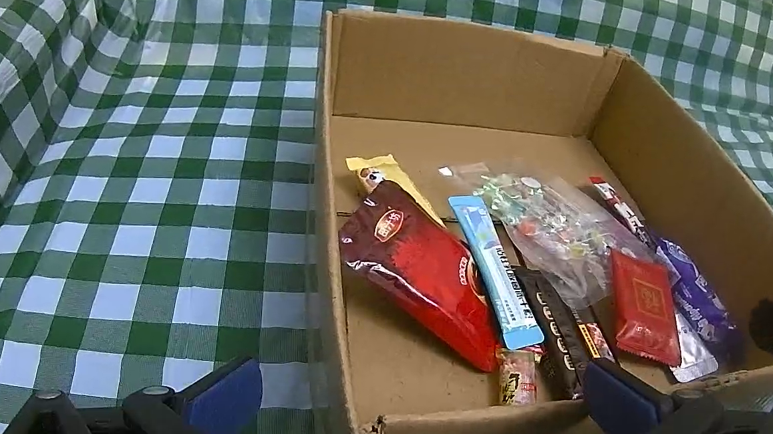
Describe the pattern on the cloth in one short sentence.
The cloth has a green and white checked pattern.
Which of the large red pouch at column 418, row 282 and the open cardboard box at column 458, row 90 is at the greater distance from the camera? Format: JSON
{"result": "open cardboard box"}
How big is the large red pouch at column 418, row 282 along its longest side (mm)? Format: JSON
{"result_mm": 101}
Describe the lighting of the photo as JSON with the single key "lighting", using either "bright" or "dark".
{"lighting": "bright"}
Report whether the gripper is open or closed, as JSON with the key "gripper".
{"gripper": "open"}
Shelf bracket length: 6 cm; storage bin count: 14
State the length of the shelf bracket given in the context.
6 cm
